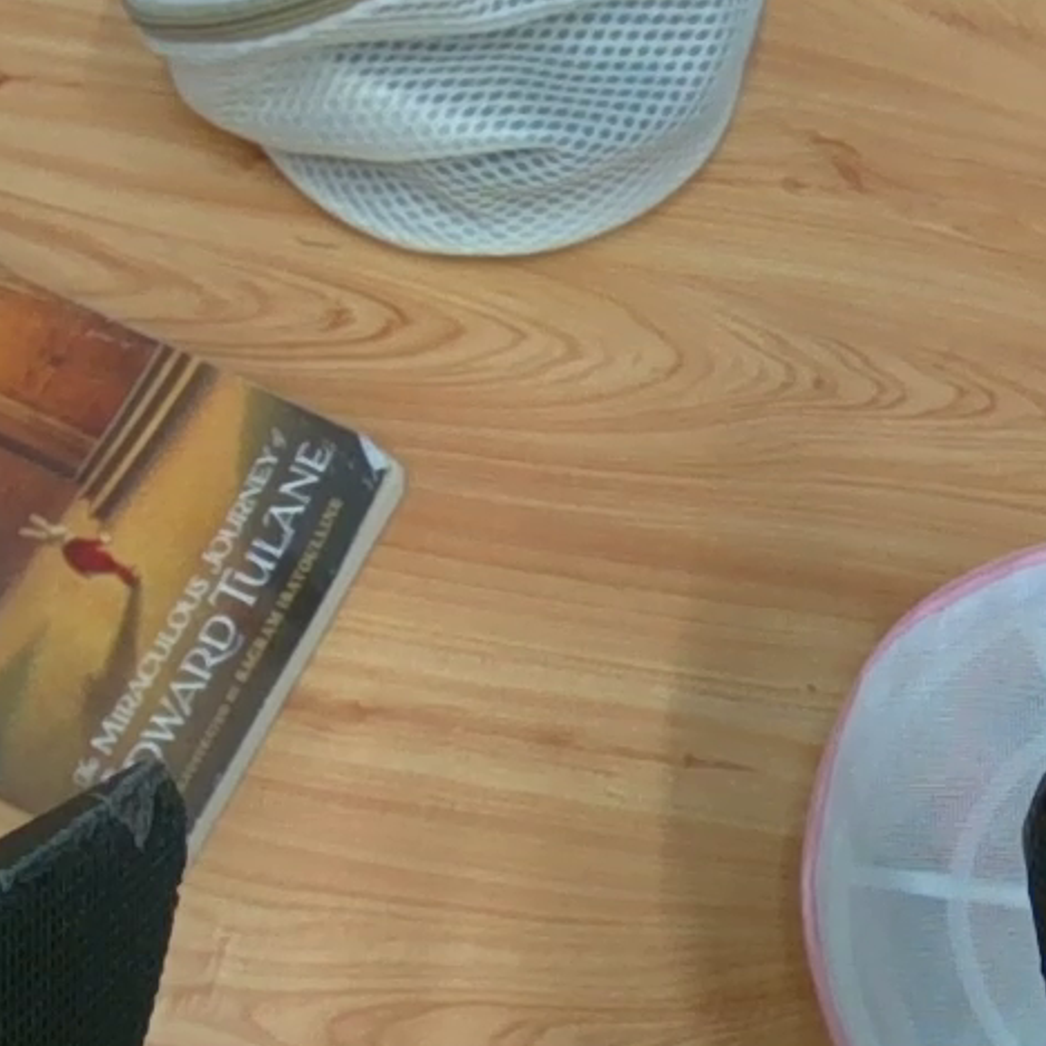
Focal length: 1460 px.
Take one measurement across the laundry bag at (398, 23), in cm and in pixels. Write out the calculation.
True size ≈ 17.8 cm
Edges: (135, 23), (756, 23)
Apparent size = 756 − 135 = 621 px
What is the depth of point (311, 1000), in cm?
37.4
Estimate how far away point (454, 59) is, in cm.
39.4
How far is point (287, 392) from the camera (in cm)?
43.0
